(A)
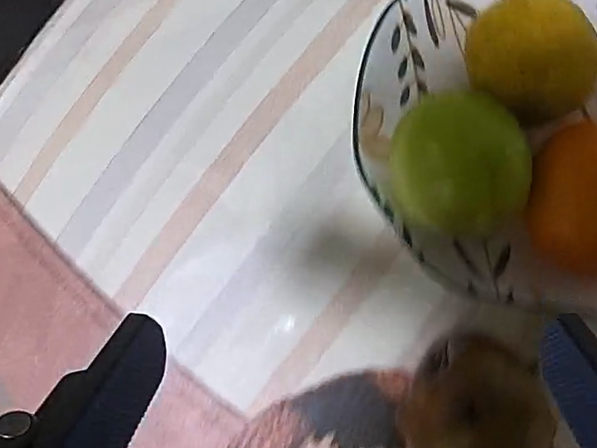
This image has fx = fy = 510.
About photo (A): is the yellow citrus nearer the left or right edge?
right

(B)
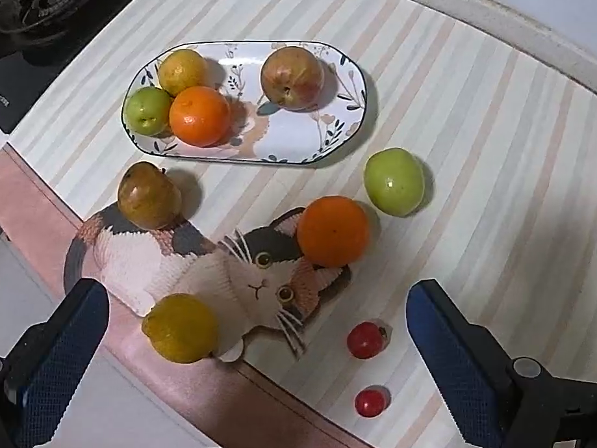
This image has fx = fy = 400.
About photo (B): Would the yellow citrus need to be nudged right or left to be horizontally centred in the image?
right

